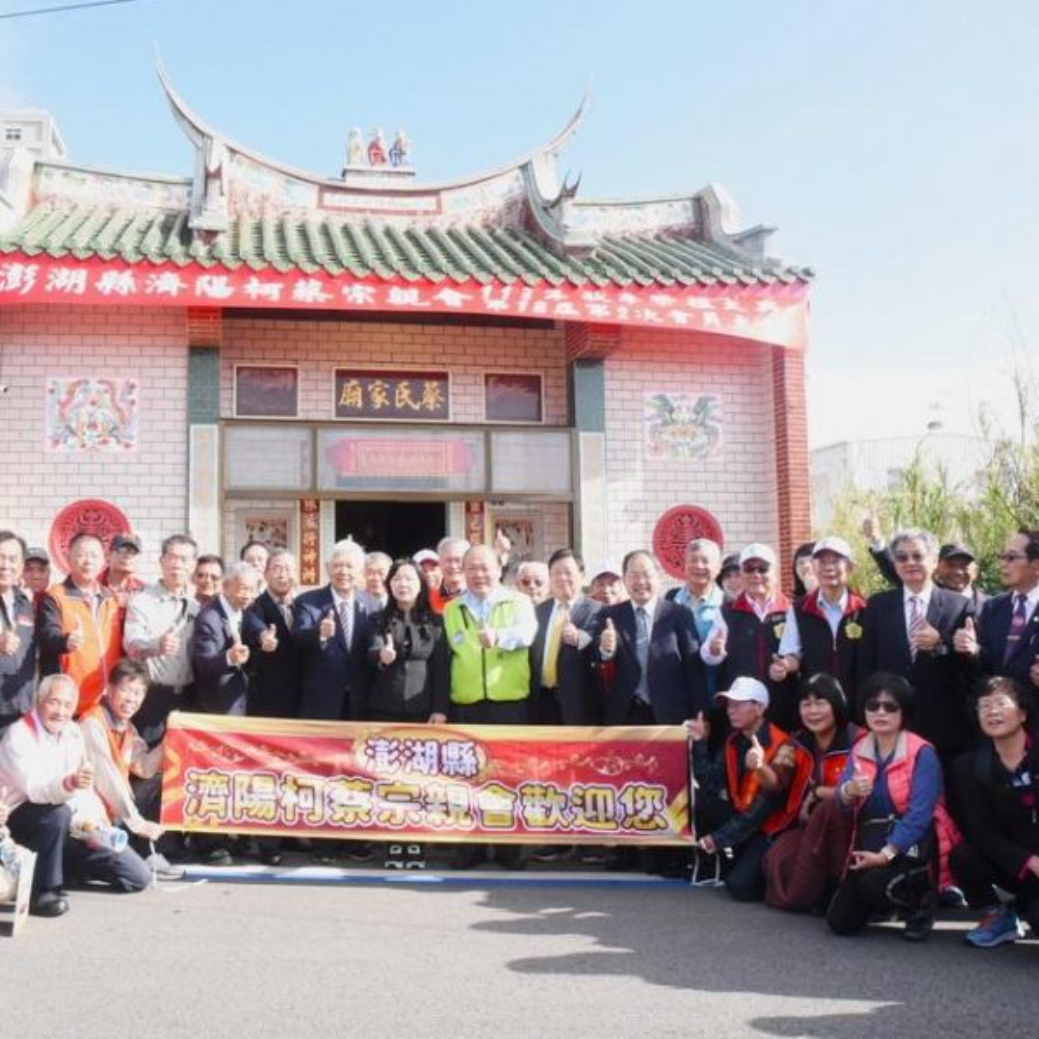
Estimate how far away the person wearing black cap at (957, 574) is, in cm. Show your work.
Edge pixels: (938, 558), (986, 596)
Real span ≈ 33.9 cm
Span in pixels = √((986 - 938)² + (596 - 558)²) = 61 px
Focal length ≈ 1060 px
Distance = focal length × real span / span in pixels = 1060 × 33.9 / 61 = 589.1 cm
